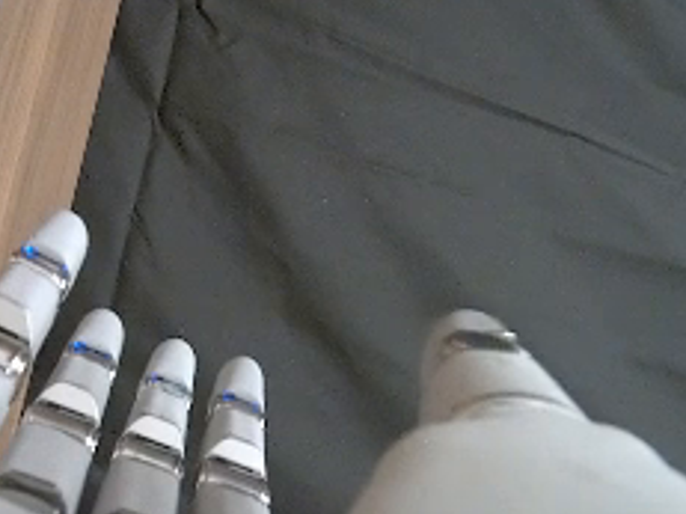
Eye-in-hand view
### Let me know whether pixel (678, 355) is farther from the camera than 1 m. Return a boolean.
false

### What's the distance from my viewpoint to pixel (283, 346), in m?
0.550 m

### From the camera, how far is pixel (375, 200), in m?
0.603 m

